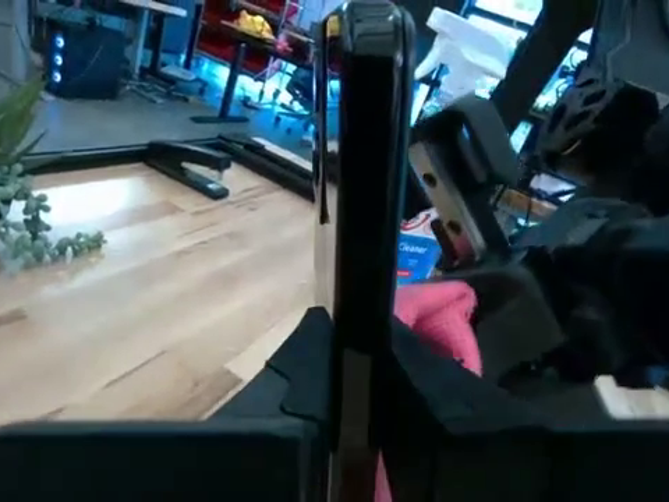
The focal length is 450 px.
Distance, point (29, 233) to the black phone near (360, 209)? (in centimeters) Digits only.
36.9

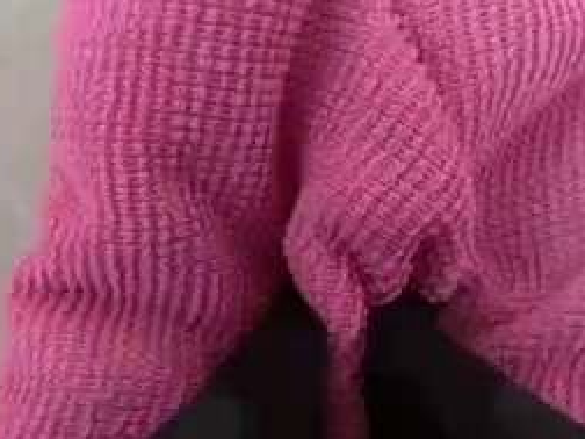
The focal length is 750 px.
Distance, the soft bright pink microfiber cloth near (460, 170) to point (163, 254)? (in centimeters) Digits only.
3.8

